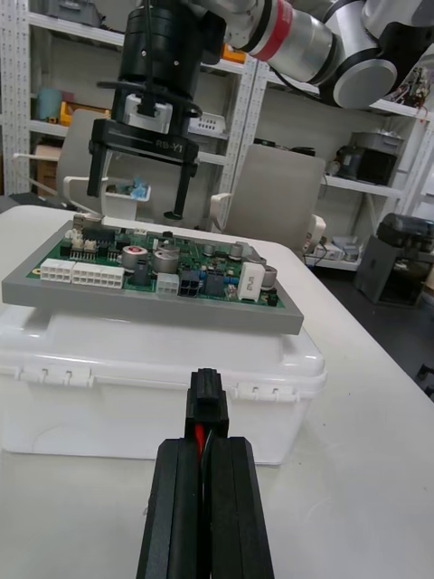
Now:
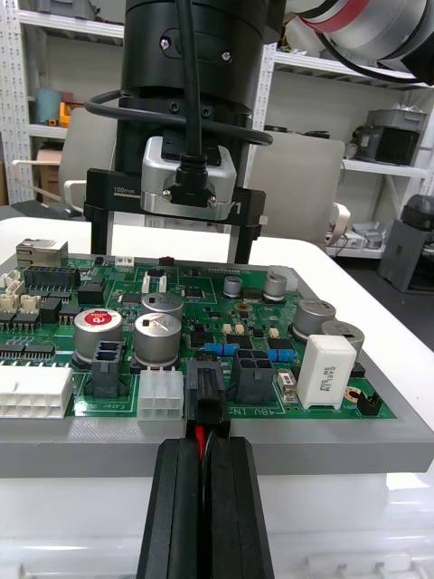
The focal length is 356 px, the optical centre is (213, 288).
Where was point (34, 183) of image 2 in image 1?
[30, 176]
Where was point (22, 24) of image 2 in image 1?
[30, 26]
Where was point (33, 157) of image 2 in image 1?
[31, 152]
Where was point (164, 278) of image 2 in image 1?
[166, 241]
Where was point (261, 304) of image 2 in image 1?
[226, 261]
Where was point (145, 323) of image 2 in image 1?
[159, 253]
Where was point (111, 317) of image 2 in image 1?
[141, 250]
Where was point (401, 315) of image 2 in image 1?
[371, 323]
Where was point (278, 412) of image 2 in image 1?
[225, 299]
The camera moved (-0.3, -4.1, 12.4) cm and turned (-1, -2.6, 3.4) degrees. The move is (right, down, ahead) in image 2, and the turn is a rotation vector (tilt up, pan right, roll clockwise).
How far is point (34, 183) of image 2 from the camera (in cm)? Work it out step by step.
Same point in image 1: (30, 176)
Lens distortion: small
Corrected for the turn = (30, 176) rotated by (1, 2.6, -3.4) degrees = (43, 182)
Disparity in x = 43 − 34 = 9 px, too small to triangulate
Estimated depth ≈ 226.9 cm
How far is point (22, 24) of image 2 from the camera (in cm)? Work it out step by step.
Same point in image 1: (30, 26)
Lens distortion: too large to triangulate
Estimated depth ≈ 211.3 cm
